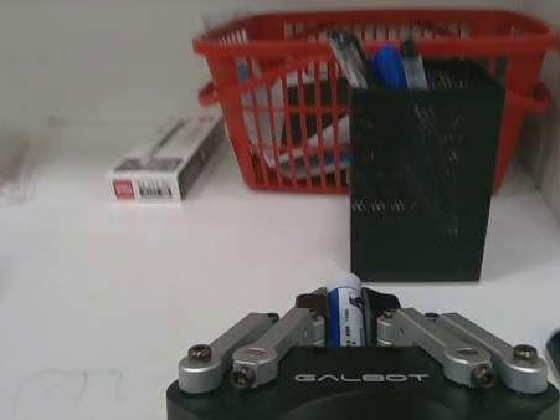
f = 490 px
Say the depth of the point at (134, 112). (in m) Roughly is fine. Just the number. 0.55
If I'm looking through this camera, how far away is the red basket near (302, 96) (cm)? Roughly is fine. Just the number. 32
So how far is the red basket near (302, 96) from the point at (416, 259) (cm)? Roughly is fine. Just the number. 13
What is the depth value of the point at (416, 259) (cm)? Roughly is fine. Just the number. 26
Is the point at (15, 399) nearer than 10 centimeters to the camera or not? No
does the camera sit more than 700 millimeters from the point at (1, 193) No
